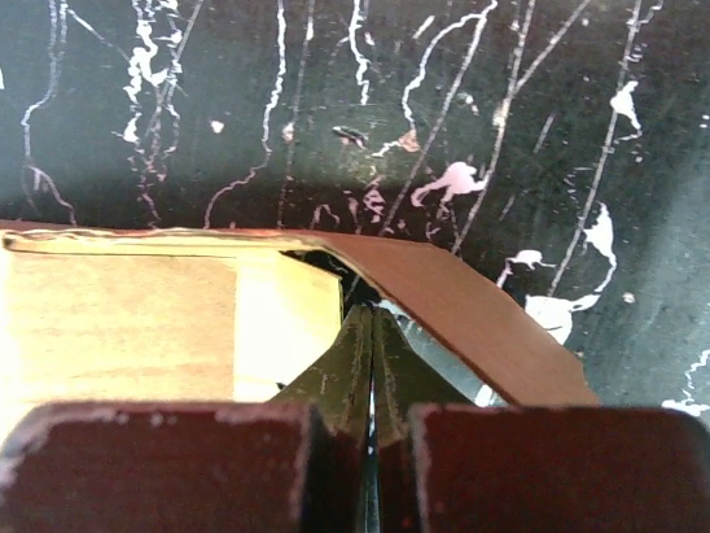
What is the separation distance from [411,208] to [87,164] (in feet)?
0.416

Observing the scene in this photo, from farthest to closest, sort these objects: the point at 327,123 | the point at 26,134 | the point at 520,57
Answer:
the point at 26,134 → the point at 327,123 → the point at 520,57

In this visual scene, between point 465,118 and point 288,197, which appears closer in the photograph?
point 465,118

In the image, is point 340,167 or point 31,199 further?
point 31,199

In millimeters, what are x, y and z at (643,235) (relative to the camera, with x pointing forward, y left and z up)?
(129, -76, 8)

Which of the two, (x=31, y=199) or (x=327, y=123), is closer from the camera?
(x=327, y=123)

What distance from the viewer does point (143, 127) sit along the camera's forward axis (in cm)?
18.1

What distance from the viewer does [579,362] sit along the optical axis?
14.1 centimetres

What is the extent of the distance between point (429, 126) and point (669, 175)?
6.4 centimetres

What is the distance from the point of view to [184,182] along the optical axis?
0.179 metres

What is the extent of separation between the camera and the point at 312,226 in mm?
164

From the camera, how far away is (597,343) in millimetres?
139

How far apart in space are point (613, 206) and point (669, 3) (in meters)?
0.050

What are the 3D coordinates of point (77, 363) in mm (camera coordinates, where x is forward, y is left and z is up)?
(170, 91, -32)

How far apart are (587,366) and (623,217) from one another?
43mm

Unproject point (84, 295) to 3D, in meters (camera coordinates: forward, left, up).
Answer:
(0.163, 0.085, -0.009)

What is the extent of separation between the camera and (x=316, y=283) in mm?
155

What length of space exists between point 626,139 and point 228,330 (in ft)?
0.432

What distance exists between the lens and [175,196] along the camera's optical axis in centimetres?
18.2

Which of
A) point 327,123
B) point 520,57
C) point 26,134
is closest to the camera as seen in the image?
point 520,57

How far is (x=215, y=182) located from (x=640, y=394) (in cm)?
14.7

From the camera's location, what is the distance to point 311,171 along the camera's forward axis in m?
0.160

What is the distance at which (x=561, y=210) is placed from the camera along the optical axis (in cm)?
13.5
